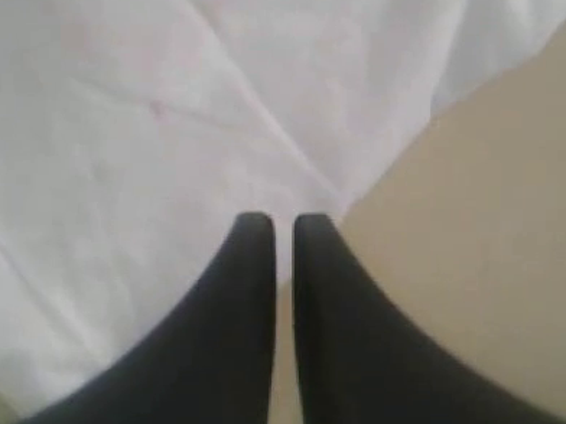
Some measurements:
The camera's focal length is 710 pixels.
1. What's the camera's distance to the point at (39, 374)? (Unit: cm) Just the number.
22.5
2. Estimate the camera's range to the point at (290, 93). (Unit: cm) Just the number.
23.5
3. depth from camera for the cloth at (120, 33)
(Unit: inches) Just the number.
8.4
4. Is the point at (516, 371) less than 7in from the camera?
No.
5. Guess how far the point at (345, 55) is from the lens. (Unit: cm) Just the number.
23.9
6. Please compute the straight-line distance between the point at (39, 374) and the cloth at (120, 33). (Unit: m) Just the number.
0.106
